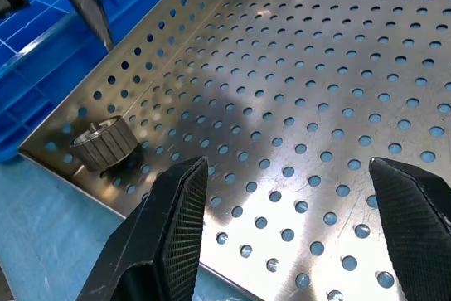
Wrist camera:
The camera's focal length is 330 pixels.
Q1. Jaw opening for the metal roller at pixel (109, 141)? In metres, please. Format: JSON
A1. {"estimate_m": 0.035}

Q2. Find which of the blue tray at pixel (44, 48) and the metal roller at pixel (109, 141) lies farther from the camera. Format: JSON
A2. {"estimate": "blue tray"}

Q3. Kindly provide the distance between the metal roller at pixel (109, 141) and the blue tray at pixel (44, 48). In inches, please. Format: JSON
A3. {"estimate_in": 3.7}

